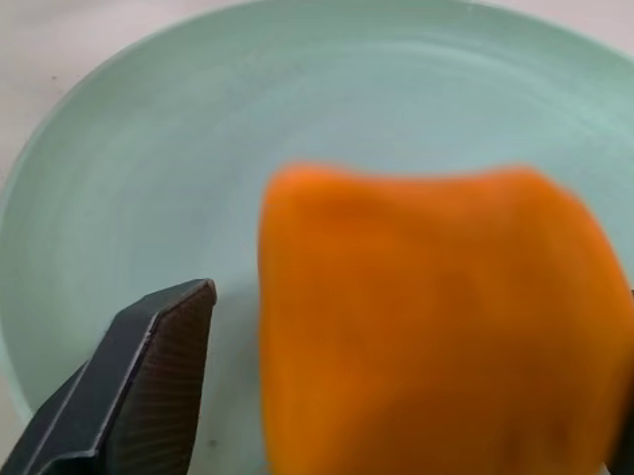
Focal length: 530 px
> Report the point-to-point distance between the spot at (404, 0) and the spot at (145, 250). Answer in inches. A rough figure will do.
5 inches
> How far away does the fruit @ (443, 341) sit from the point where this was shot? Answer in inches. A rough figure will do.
3 inches
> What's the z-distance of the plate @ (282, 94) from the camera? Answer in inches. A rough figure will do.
7 inches
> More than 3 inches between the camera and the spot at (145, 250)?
Yes
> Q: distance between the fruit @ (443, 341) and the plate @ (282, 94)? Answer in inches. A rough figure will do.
5 inches
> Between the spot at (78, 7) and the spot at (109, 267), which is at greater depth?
The spot at (78, 7)
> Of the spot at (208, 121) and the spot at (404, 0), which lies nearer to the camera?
The spot at (208, 121)
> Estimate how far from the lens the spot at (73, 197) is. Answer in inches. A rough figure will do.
5 inches
